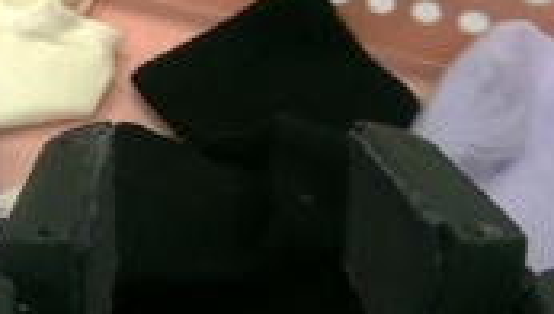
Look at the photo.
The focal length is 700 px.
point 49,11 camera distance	238 mm
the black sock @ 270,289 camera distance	166 mm
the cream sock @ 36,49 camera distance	233 mm
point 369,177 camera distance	98 mm
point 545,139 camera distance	201 mm
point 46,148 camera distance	93 mm
